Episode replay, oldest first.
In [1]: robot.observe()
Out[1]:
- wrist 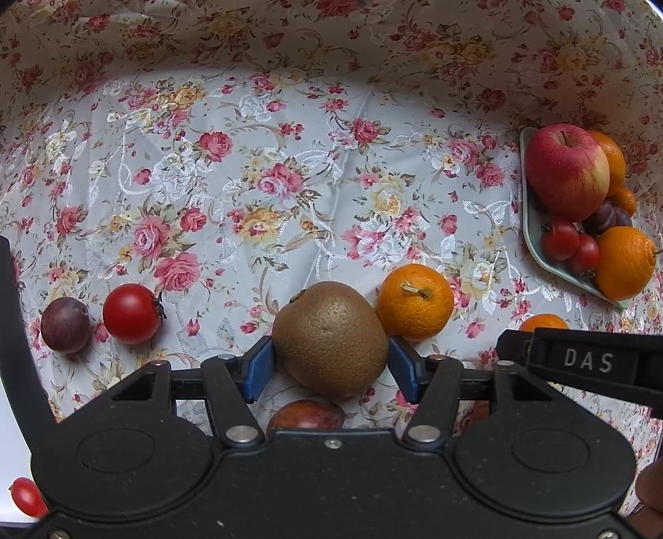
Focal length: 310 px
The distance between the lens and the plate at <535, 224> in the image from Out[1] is 20.8cm.
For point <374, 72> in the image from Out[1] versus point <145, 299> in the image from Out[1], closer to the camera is point <145, 299> in the image from Out[1].
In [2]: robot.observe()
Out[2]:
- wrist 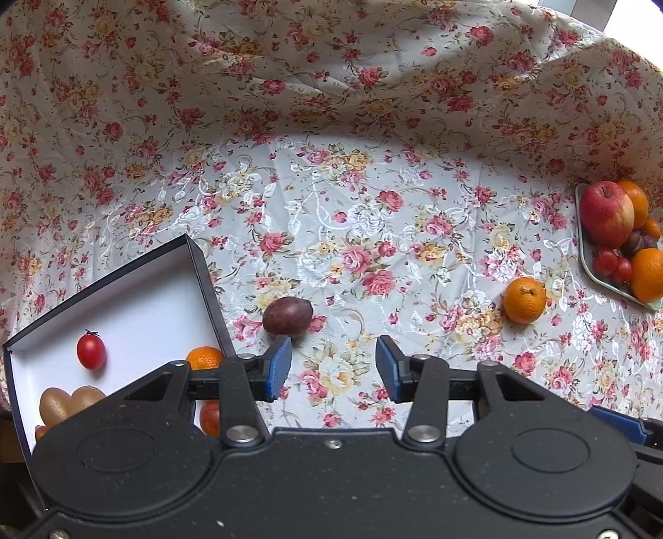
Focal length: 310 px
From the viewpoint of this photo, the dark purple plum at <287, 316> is 23.5cm away.
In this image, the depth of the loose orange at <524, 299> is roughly 23.1cm.
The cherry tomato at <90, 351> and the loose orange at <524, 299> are 40.3cm apart.
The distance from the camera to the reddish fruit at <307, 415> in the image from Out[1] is 14.0cm.
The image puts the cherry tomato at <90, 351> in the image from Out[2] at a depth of 22.1cm.
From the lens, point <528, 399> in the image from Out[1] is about 7.3cm away.
